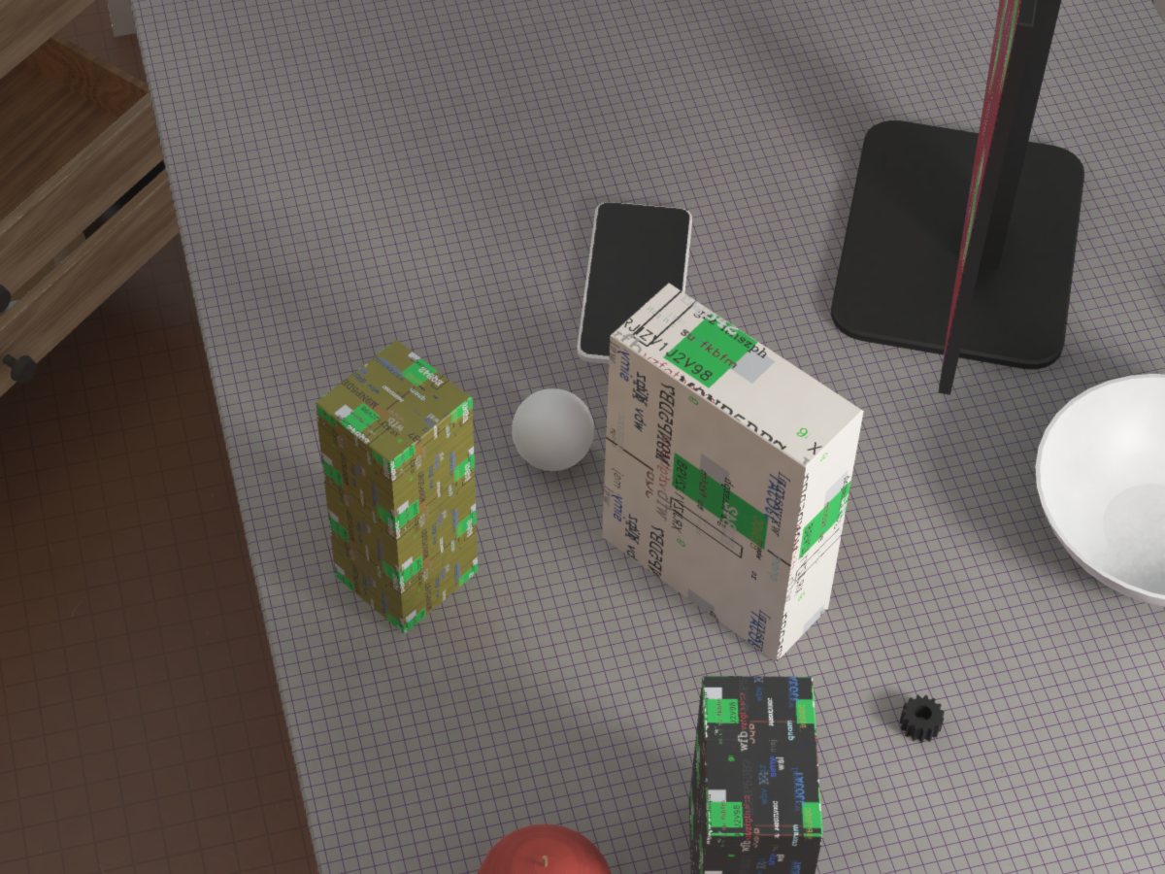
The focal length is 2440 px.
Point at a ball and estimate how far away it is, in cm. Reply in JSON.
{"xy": [552, 429], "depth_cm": 165.5}
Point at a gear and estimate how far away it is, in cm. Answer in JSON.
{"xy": [917, 724], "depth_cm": 156.3}
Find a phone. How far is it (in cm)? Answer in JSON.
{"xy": [629, 268], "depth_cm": 179.8}
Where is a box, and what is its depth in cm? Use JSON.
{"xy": [755, 778], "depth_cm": 138.0}
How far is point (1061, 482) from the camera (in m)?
1.668
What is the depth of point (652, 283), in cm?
179.0
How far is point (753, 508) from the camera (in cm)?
150.1
